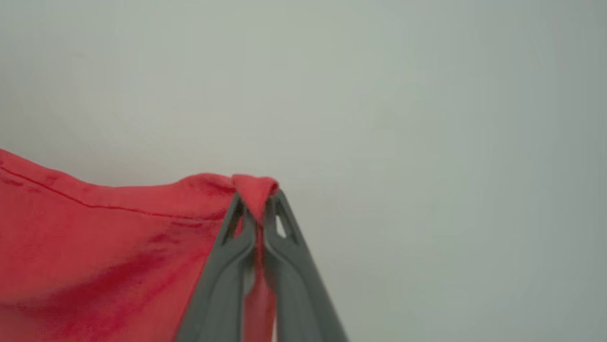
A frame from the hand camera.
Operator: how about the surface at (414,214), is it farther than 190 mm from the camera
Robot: yep
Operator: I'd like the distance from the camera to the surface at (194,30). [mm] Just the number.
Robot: 339
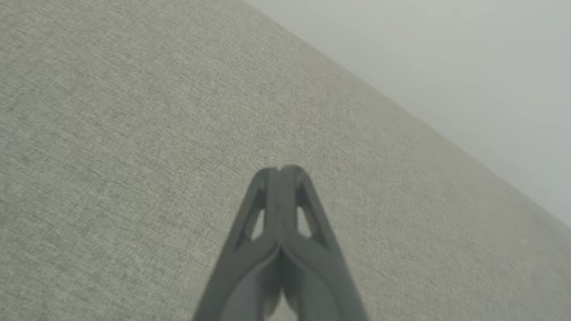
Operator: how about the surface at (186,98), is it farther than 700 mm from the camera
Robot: nope
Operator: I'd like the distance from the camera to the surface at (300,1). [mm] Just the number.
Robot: 650
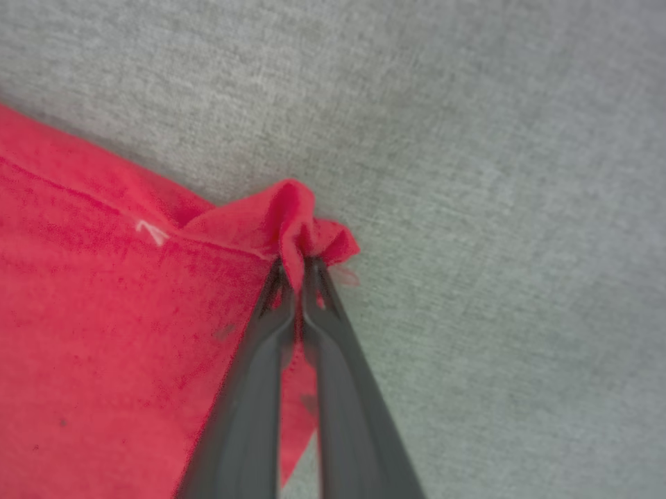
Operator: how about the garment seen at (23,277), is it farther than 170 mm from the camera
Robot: nope
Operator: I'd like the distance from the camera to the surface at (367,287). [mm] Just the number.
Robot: 94
